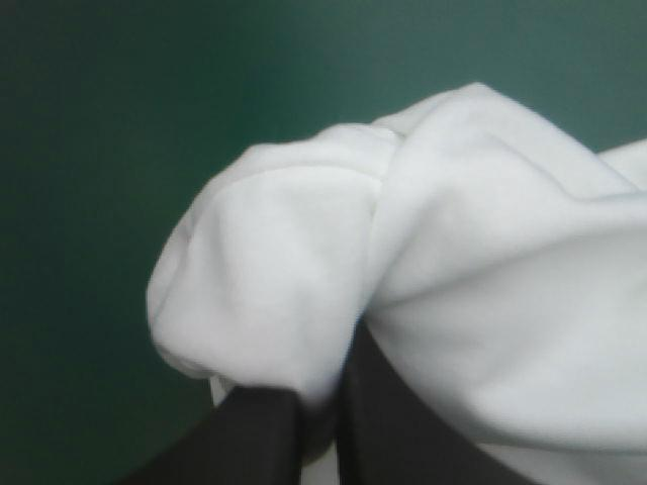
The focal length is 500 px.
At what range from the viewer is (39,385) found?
24.0 cm

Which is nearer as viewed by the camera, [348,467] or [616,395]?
[348,467]

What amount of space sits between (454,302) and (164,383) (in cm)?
15.9

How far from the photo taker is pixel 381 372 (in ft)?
0.290

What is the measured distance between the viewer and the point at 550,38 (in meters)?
0.218

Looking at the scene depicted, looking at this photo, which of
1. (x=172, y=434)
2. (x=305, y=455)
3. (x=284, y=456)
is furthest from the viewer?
(x=172, y=434)

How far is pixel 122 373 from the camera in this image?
0.760 ft

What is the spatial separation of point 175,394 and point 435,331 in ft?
0.492

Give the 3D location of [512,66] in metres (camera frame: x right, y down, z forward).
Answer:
(0.084, -0.066, 0.219)

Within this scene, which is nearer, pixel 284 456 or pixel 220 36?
pixel 284 456

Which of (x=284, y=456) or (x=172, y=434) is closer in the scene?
(x=284, y=456)

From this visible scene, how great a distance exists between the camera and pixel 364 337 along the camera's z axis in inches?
3.99

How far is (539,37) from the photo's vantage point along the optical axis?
21.9cm

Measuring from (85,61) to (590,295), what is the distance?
0.860 ft

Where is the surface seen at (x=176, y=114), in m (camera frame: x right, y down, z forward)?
(-0.072, -0.052, 0.252)

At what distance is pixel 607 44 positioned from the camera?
210mm

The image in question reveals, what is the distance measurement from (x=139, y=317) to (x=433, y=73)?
0.176m

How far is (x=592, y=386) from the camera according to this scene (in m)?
0.120

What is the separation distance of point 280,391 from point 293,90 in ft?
0.597

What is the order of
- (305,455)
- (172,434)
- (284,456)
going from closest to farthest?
1. (284,456)
2. (305,455)
3. (172,434)

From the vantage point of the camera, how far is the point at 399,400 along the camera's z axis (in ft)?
0.260

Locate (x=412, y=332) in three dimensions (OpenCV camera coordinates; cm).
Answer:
(2.2, 2.7, 11.8)

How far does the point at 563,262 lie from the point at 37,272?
239 mm
